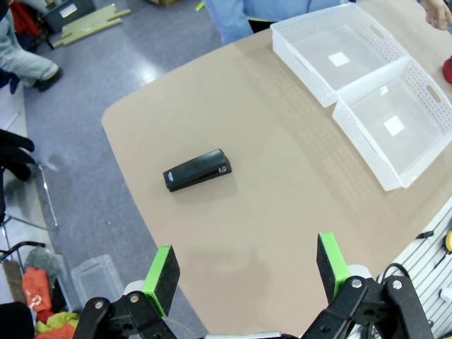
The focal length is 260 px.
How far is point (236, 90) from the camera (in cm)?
52.5
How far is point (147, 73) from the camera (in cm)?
169.6
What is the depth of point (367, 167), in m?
0.46
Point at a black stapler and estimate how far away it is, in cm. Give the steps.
Position in the image: (212, 165)
Endpoints: (165, 180), (227, 159)
Span in pixels = √((227 − 165)² + (180 − 159)²) = 65 px
Physical span ≈ 11.4 cm
Distance = focal length × physical span ÷ span in pixels = 260 × 11.4 ÷ 65 = 45.6 cm
